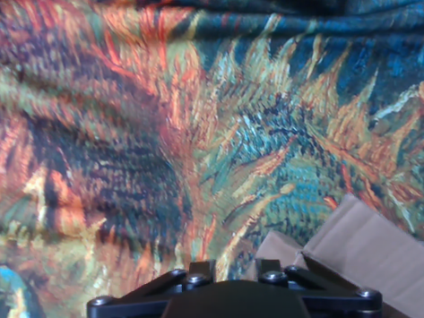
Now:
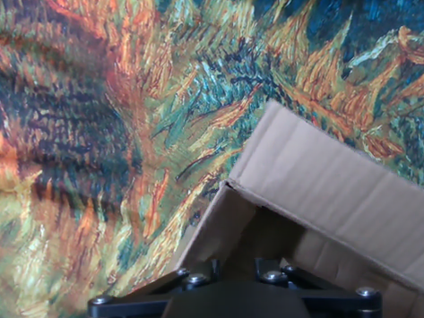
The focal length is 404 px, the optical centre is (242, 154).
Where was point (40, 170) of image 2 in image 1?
[104, 218]
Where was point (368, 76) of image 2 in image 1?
[392, 128]
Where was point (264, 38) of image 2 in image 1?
[299, 94]
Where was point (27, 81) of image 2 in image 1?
[88, 136]
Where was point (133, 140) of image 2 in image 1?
[183, 187]
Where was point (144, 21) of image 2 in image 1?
[191, 78]
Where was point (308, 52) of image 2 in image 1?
[338, 106]
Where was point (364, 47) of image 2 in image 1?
[388, 101]
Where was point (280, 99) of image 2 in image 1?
[313, 149]
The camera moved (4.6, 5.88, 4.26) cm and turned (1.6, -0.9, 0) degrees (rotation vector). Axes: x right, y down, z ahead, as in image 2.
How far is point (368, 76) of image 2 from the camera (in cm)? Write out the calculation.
Match in image 1: (392, 128)
Lens distortion: small
Corrected for the turn = (392, 128) rotated by (-1.6, 0.9, 0) degrees = (399, 139)
Parallax in y = 139 − 76 = 63 px
Pixels from centre = 139 − 154 = -15 px
Depth = (focal length × move down − pixels from centre × move ahead) / parallax = (404 × 5.88 − (-15) × 4.26) / 63 = (2375.52 − (-63.9)) / 63 = 2439.42 / 63 = 38.7 cm
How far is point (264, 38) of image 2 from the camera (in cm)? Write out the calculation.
Match in image 1: (299, 94)
Lens distortion: small
Corrected for the turn = (299, 94) rotated by (-1.6, 0.9, 0) degrees = (305, 105)
Parallax in y = 105 − 38 = 67 px
Pixels from centre = 105 − 154 = -49 px
Depth = (focal length × move down − pixels from centre × move ahead) / parallax = (404 × 5.88 − (-49) × 4.26) / 67 = (2375.52 − (-208.74)) / 67 = 2584.26 / 67 = 38.6 cm
